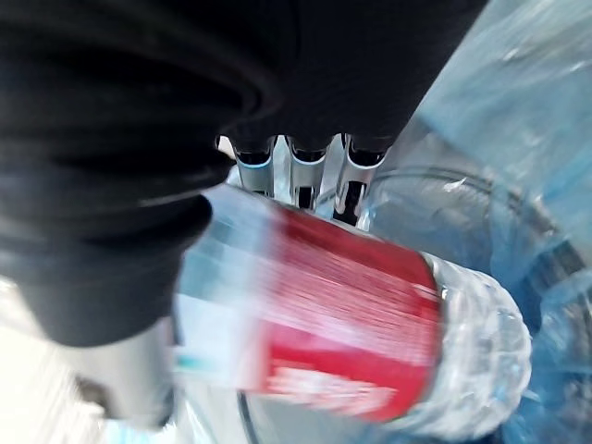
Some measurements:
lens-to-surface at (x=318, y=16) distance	4 cm
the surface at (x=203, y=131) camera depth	5 cm
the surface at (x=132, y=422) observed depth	8 cm
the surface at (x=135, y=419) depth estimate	8 cm
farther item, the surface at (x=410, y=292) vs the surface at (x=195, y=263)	the surface at (x=410, y=292)
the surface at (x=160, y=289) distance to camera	7 cm
